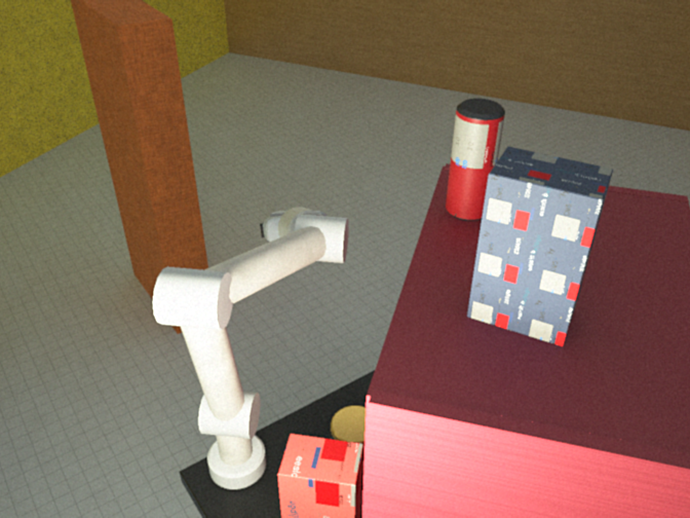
<question>What is the depth value of the can at pixel (473, 156), in cm?</question>
<answer>71.2</answer>
<question>camera to the box at pixel (536, 242) distance pls
I need it in cm.</question>
<answer>54.7</answer>
<question>Distance of point (511, 484) from the lens, in cm?</question>
<answer>54.8</answer>
<question>Could you estimate how far point (349, 409) is from the camera, in cm?</question>
<answer>98.1</answer>
<question>Camera-to-point (311, 232) range, in cm?</question>
<answer>90.2</answer>
<question>Which has more distance from the camera: point (12, 426) or point (21, 299)?</question>
<answer>point (21, 299)</answer>
<question>Which is more close to camera, point (256, 452) or point (216, 383)?</question>
<answer>point (216, 383)</answer>
<question>Judging from the image, how far is point (256, 452) from point (21, 299), in cm?</question>
<answer>188.0</answer>
